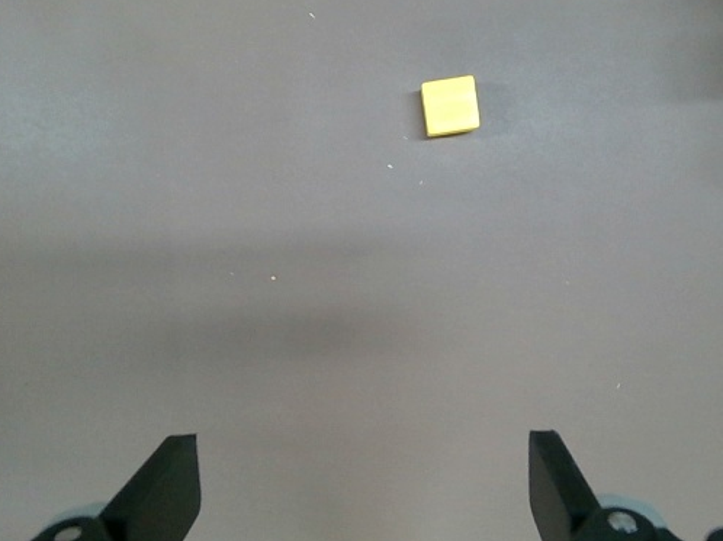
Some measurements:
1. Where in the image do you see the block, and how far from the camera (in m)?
(450, 106), 0.54 m
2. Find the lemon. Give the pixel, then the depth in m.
not found
